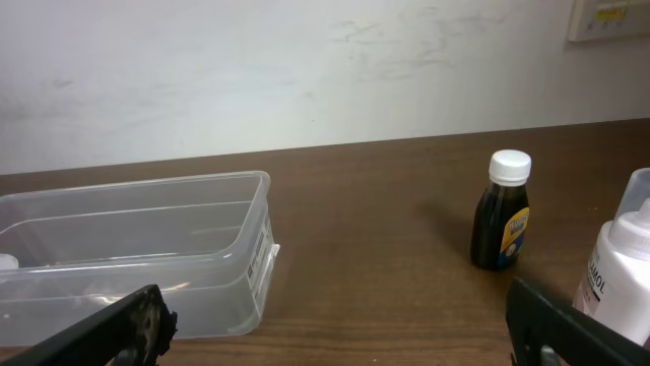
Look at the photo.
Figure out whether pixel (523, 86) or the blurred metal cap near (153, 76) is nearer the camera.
I'd need a view that shows the blurred metal cap, and this one doesn't.
